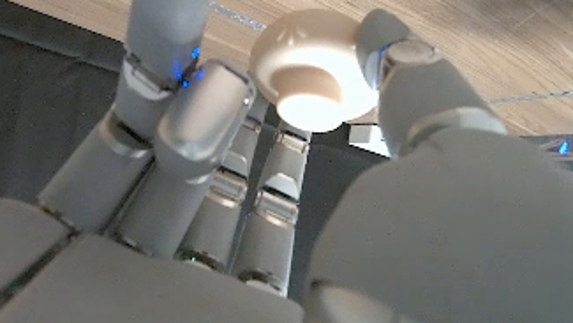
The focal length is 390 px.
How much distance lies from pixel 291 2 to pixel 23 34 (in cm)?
42.6

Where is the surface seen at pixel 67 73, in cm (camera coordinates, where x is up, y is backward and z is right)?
(13.4, -60.5, -36.0)

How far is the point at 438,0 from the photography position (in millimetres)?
419

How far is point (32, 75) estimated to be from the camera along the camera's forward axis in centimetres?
57.2

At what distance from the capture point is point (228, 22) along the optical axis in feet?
1.734

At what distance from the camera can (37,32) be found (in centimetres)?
57.6

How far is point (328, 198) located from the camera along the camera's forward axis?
96.0cm

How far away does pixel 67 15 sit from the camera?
57.5cm

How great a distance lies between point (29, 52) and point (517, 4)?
640 mm

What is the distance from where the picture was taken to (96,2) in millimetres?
526

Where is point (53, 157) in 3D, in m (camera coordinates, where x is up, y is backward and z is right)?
(0.005, -0.587, -0.374)

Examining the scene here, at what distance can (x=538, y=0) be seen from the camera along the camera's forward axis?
0.400 meters

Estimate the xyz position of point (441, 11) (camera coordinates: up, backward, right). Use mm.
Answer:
(144, -439, 157)

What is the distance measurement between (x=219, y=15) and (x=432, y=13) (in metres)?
0.252

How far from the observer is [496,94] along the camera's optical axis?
65.1 cm
